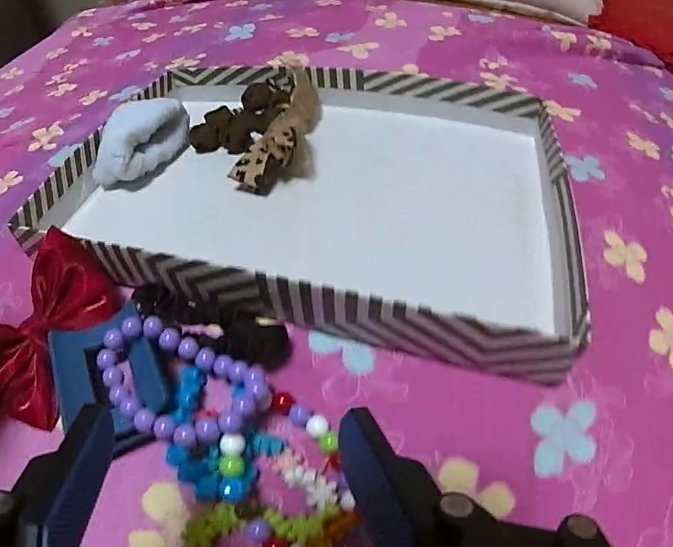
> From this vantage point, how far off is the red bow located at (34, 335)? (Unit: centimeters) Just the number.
19.3
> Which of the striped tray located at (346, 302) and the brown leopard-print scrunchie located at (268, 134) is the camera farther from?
brown leopard-print scrunchie
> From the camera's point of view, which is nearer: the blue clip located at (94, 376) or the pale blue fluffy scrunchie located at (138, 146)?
blue clip
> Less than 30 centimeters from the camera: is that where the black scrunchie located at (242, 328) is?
Yes.
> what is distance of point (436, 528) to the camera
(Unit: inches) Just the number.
2.9
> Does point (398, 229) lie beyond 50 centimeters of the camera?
No.
